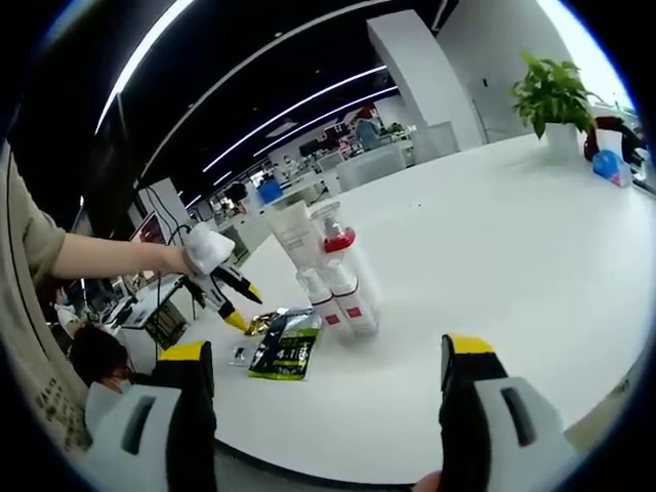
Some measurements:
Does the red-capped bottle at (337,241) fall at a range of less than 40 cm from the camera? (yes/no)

Yes.

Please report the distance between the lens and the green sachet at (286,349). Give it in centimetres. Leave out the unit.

30.8

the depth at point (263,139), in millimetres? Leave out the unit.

4866

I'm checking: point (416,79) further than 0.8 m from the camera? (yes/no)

Yes.

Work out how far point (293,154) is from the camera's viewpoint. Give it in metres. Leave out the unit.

5.037

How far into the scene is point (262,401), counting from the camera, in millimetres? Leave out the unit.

231

